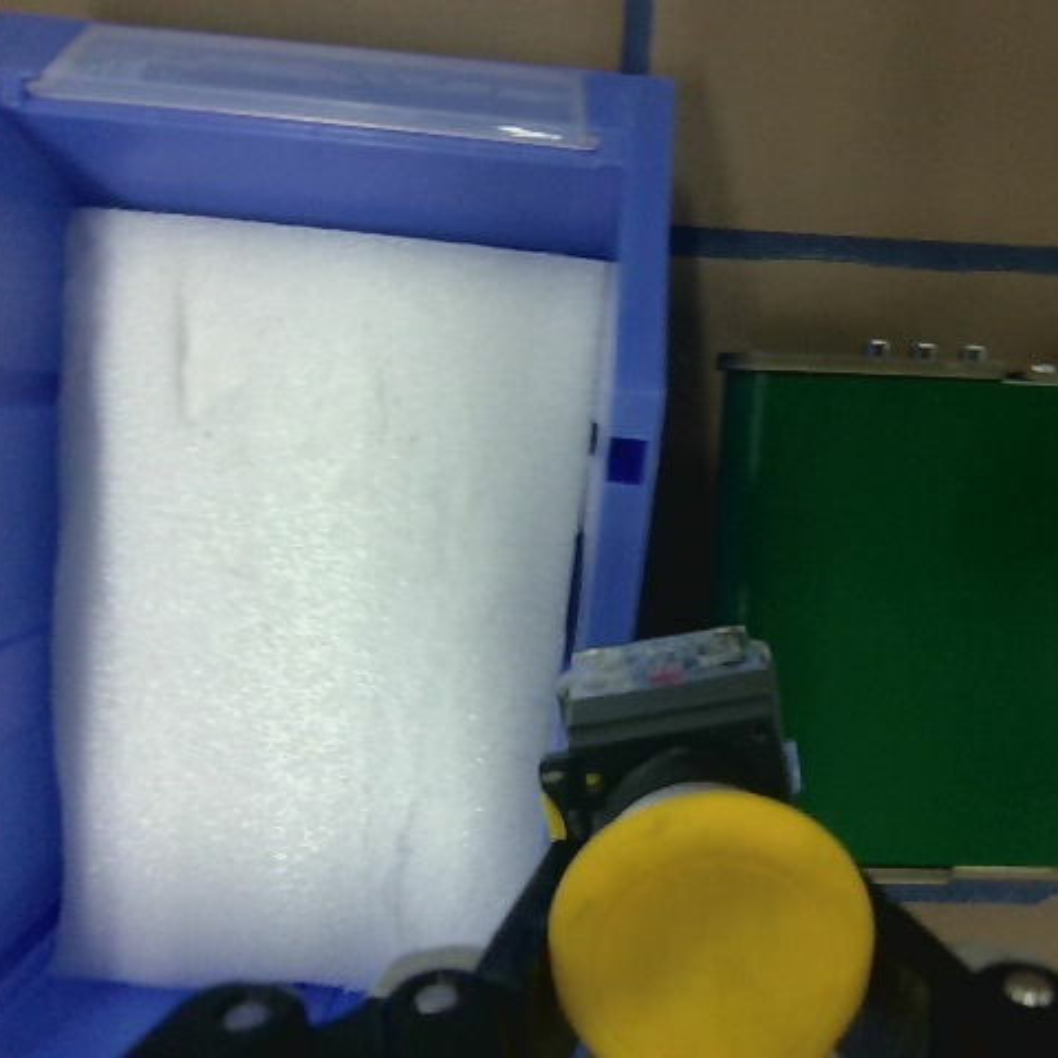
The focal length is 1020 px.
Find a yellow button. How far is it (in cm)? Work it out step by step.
Position in the image: (715, 915)
Opposite edges: (549, 923), (871, 923)
Size in the image = 871 - 549 = 322 px
Actual size ≈ 3.8 cm
Depth = focal length × actual size / size in the image = 1020 × 3.8 / 322 = 12.0 cm
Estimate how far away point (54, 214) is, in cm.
31.5
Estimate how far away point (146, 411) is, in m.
0.33
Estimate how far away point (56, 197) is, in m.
0.31
